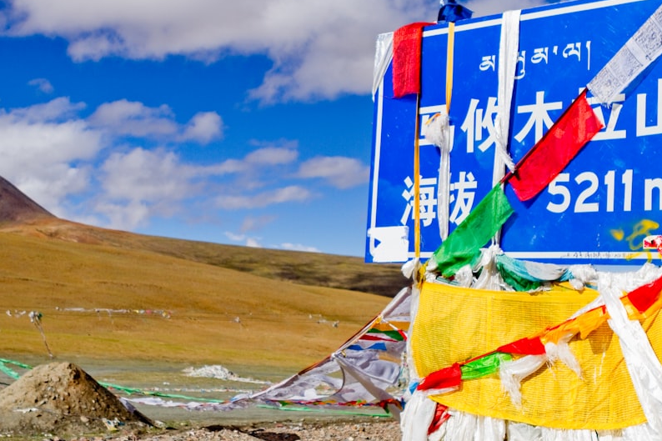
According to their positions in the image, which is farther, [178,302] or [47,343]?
[178,302]

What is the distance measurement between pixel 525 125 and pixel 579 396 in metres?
1.52

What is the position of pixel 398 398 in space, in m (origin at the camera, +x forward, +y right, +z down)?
(6.77, 0.57, 1.51)

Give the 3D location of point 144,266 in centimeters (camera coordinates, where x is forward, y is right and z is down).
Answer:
(4574, -1080, 265)

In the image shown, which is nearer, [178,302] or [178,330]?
[178,330]

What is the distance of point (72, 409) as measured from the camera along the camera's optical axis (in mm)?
9766

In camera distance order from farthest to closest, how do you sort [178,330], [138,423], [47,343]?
[178,330], [47,343], [138,423]

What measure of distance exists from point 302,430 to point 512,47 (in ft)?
22.4

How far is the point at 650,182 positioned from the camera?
4109 mm

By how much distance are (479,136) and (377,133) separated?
0.77m

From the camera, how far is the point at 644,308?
13.0 feet

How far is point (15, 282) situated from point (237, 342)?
11641 millimetres

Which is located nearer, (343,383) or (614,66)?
(614,66)

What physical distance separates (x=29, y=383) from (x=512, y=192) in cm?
765

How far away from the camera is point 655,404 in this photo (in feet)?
12.6

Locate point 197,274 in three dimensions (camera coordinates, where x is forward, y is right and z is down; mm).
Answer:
(46731, -7919, 3202)

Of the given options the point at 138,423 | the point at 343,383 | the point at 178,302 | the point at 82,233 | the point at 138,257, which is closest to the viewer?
the point at 343,383

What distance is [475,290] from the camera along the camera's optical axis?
4411 millimetres

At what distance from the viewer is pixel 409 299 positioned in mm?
5427

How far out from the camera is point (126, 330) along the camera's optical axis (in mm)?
26818

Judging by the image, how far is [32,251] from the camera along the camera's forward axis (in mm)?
41632

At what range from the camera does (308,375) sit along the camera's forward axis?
670 cm

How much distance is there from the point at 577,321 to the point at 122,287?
33.6 m
